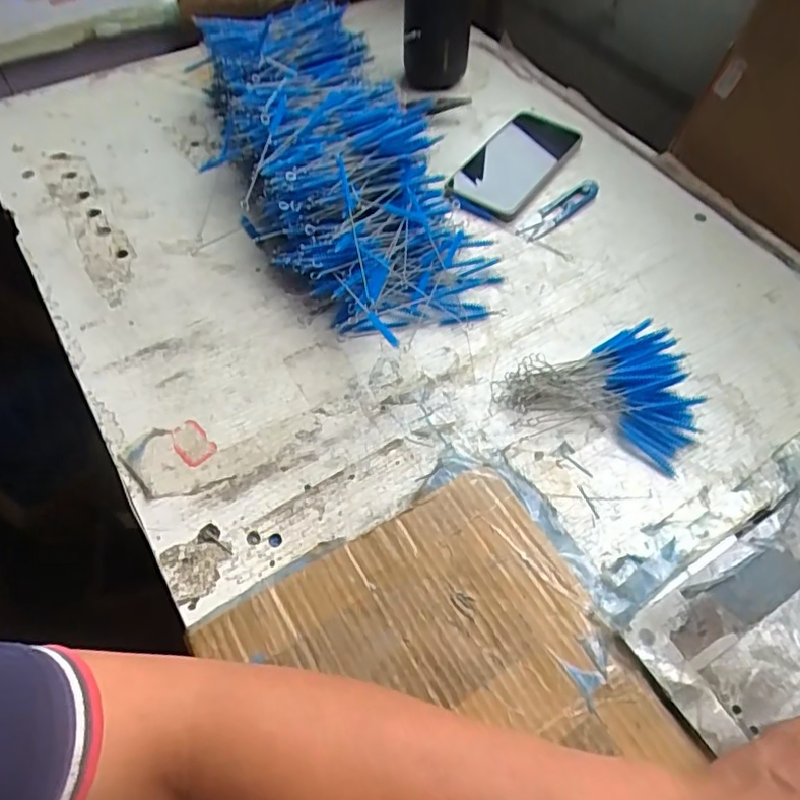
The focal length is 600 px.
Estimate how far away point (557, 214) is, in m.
0.567
